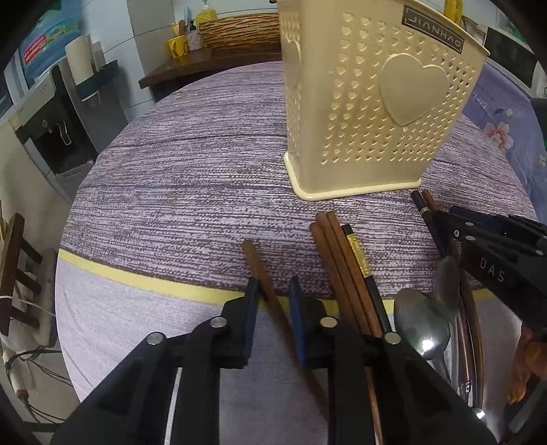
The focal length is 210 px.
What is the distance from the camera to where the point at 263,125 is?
219mm

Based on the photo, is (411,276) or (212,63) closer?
(411,276)

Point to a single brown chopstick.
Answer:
(263, 274)

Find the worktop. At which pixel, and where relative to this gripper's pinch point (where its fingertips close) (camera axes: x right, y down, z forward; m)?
[188, 171], offset (-0.082, -0.090, 0.052)

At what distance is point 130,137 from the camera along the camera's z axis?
23.2 centimetres

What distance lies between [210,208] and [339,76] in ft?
0.427

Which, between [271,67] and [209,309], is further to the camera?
[271,67]

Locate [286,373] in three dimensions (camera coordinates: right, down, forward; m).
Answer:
(0.007, 0.083, 0.101)

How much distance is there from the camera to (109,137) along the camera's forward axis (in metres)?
0.570

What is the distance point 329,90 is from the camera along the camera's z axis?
84 millimetres

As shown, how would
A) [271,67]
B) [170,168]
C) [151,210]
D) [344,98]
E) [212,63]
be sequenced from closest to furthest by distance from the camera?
[344,98], [151,210], [170,168], [271,67], [212,63]

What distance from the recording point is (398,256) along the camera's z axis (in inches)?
5.30

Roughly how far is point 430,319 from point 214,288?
14.5 cm

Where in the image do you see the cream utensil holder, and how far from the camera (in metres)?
(359, 120), 0.103 metres

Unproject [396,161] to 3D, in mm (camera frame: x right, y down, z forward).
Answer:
(95, -54, 137)

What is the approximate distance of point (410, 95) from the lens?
0.275 feet

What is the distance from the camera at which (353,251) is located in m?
0.134

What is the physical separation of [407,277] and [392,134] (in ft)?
0.326

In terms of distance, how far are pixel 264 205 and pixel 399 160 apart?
0.372ft

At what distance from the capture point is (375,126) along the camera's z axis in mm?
108
